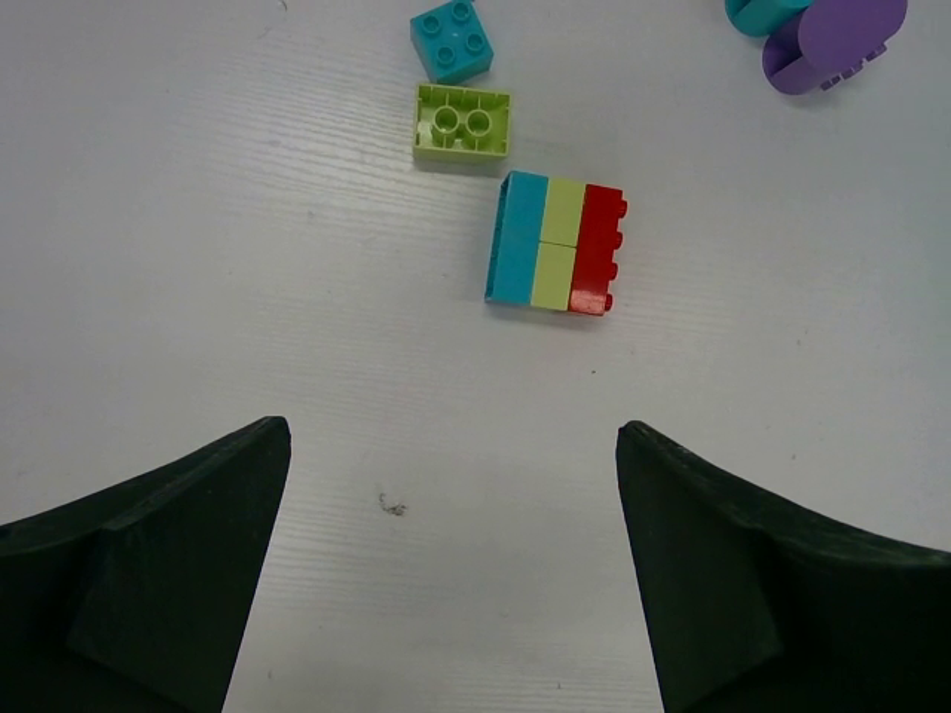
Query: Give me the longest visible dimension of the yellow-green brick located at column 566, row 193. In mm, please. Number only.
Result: 31
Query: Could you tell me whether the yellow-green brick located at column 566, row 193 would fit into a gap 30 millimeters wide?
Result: yes
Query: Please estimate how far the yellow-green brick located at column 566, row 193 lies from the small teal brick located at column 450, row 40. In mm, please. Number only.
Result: 94
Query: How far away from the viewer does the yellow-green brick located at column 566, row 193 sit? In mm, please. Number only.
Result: 282
